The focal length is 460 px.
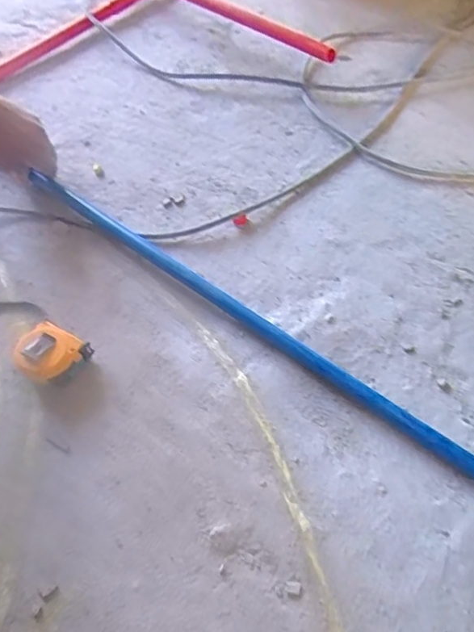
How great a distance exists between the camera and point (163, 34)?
0.989 m

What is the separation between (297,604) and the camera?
37.2 centimetres

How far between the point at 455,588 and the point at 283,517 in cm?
16.7

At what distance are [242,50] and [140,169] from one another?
0.366m

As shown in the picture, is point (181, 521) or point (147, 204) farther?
point (147, 204)

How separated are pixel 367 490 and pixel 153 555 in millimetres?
217

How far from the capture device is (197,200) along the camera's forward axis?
28.16 inches

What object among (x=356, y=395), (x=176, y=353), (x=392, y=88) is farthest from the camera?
(x=392, y=88)

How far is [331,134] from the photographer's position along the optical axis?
2.529 feet

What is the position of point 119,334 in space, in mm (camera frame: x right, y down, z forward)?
(-139, 28, 571)

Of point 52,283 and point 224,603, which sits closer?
point 224,603

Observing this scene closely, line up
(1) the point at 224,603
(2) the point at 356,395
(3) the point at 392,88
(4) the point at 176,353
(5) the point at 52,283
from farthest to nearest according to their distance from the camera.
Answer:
1. (3) the point at 392,88
2. (5) the point at 52,283
3. (4) the point at 176,353
4. (2) the point at 356,395
5. (1) the point at 224,603

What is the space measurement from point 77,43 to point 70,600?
3.154 ft

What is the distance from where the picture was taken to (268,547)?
1.322 ft

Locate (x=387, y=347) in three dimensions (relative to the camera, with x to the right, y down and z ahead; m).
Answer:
(0.174, 0.039, 0.526)

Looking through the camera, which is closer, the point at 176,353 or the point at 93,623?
the point at 93,623

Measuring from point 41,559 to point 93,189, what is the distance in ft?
1.738

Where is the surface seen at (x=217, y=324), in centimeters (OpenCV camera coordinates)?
(-2.2, 1.5, 57.3)

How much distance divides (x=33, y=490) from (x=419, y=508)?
38.6 centimetres

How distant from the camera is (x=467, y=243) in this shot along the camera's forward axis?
0.624 metres

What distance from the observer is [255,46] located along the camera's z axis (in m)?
0.933

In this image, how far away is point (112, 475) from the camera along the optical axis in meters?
0.460

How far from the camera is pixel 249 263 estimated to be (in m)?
0.631
